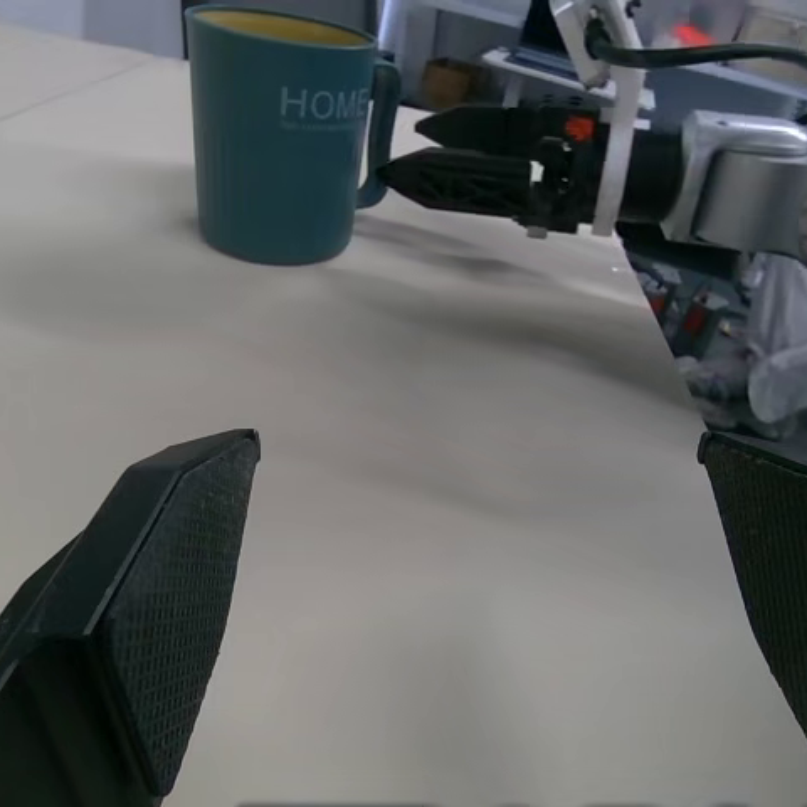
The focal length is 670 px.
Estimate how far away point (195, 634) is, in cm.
7.6
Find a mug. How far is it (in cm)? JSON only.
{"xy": [281, 135], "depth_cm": 26.8}
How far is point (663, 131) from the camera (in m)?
0.30
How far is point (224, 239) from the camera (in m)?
0.30
